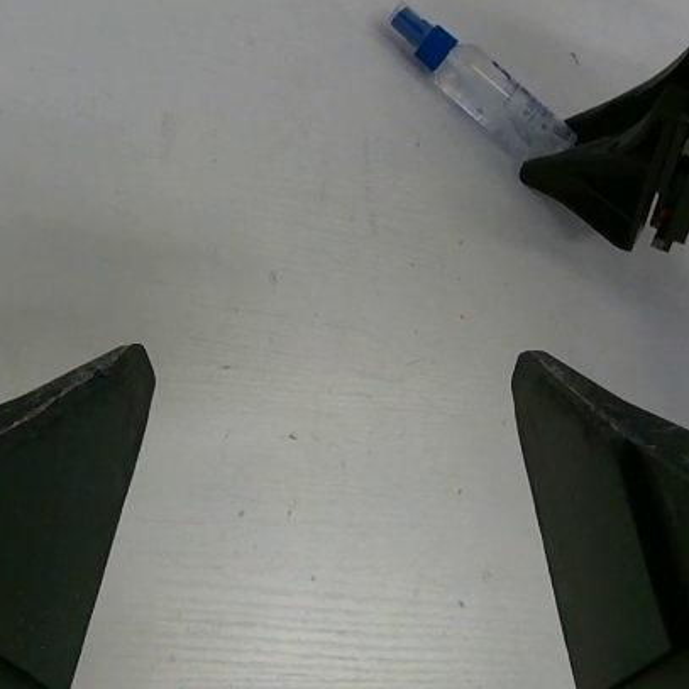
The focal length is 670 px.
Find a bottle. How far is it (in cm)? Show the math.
Location: (469, 78)
Edges: (459, 106), (497, 63)
Apparent size = sqrt((497 - 459)^2 + (106 - 63)^2) = 57 px
Real size ≈ 3.2 cm
Depth = focal length * real size / apparent size = 670 * 3.2 / 57 = 37.6 cm
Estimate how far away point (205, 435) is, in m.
0.317
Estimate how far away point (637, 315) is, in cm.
41.3
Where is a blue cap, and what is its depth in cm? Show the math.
Location: (430, 41)
Edges: (396, 9), (446, 58)
Apparent size = sqrt((446 - 396)^2 + (58 - 9)^2) = 70 px
Real size ≈ 4.0 cm
Depth = focal length * real size / apparent size = 670 * 4.0 / 70 = 38.3 cm
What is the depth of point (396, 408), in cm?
35.1
